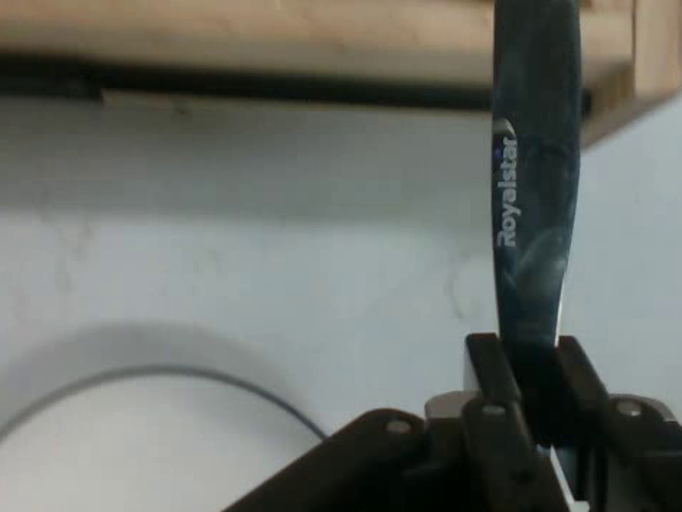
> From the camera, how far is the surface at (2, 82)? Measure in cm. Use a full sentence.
The surface at (2, 82) lies at roughly 32.3 cm from the camera.
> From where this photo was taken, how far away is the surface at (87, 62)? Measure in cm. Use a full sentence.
Relative to the camera, the surface at (87, 62) sits at a depth of 30.9 cm.
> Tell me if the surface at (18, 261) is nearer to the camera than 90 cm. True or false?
true
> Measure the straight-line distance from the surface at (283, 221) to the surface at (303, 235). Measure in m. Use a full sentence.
The actual distance between the surface at (283, 221) and the surface at (303, 235) is close to 0.011 m.
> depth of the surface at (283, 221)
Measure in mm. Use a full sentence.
The surface at (283, 221) has a depth from the camera of 378 mm.
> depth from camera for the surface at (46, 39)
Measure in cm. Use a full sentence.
The surface at (46, 39) has a depth from the camera of 29.1 cm.
